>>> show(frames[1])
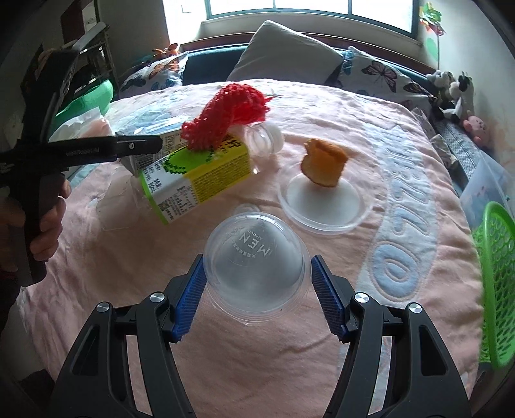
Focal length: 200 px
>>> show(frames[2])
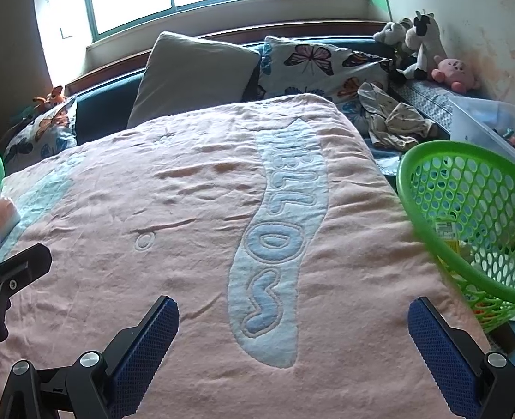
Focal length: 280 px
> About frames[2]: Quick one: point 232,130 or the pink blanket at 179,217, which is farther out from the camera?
point 232,130
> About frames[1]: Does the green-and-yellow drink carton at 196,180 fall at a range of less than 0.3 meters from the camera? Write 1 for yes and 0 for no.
1
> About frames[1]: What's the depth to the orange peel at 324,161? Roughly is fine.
approximately 0.18 meters
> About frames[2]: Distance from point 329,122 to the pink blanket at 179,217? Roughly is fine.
approximately 0.29 meters
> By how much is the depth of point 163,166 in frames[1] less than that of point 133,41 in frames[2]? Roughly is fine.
1.45 meters
